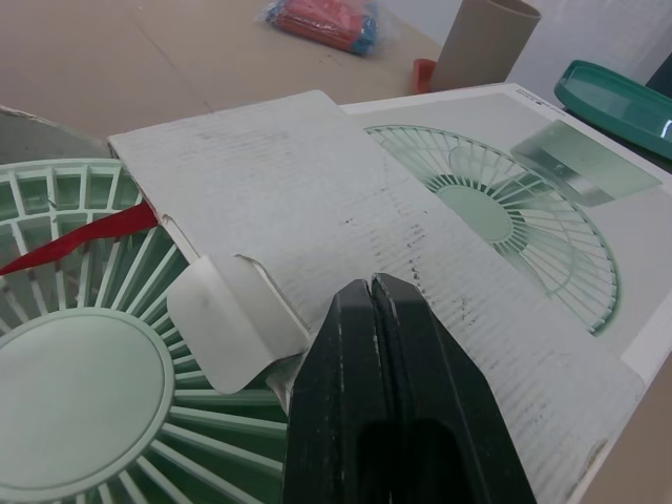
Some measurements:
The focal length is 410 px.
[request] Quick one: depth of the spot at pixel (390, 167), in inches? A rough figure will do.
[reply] Approximately 6in.
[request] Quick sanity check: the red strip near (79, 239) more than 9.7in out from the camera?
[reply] no
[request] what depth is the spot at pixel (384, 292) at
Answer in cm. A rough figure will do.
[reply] 9cm, roughly.
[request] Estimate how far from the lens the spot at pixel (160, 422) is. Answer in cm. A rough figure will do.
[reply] Depth: 8cm.
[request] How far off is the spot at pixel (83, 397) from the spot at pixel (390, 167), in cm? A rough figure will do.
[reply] Straight line: 11cm.
